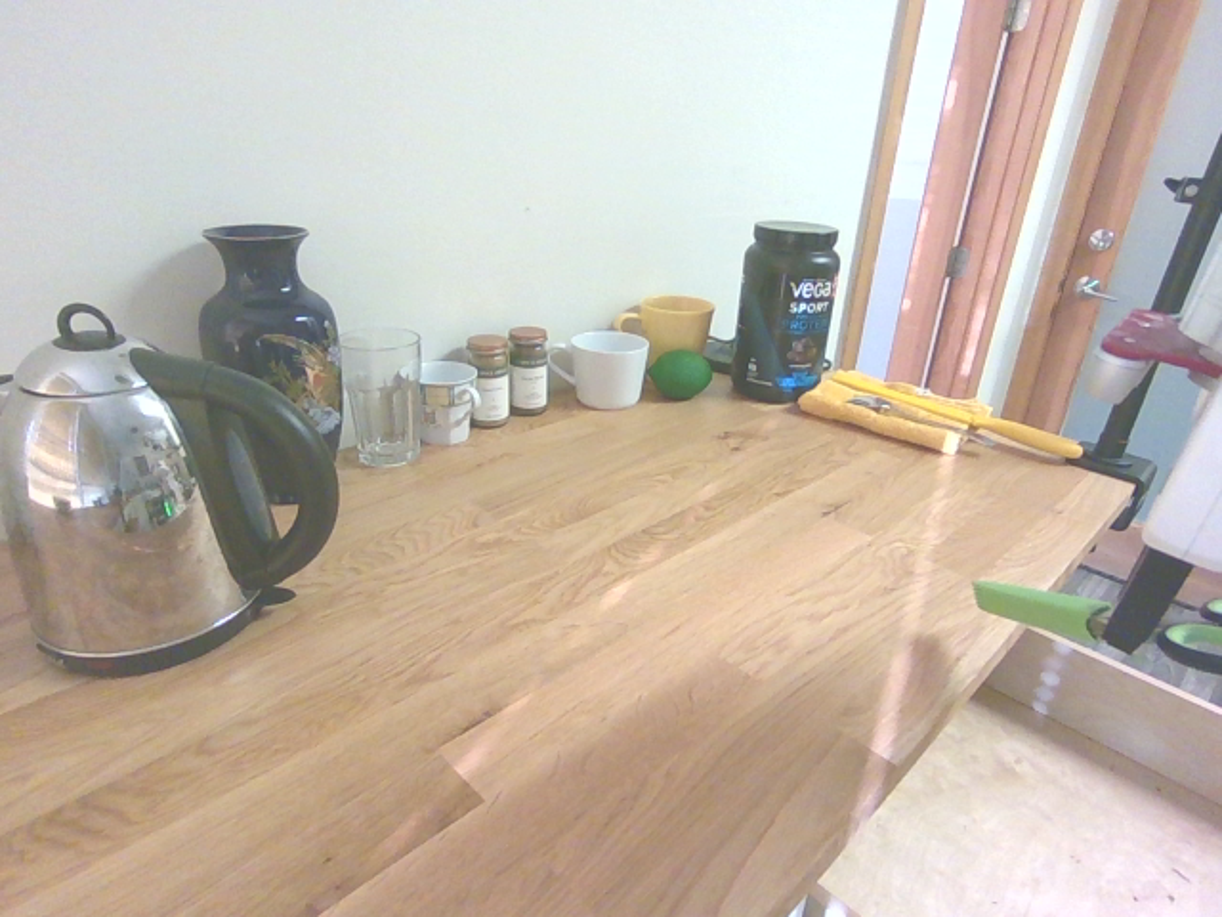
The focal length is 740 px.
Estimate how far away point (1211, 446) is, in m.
0.307
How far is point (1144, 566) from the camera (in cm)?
40.1
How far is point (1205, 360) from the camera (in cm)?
36.4
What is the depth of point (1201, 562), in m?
0.320
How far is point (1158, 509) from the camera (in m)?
0.324
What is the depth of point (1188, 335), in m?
0.359
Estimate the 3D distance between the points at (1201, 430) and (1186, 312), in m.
0.092
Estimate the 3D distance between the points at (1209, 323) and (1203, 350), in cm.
1.2
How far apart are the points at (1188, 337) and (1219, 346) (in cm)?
1.8
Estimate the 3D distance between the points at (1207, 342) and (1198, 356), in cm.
2.7
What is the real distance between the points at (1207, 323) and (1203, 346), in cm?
1.1
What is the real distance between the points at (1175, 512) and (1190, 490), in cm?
1.2
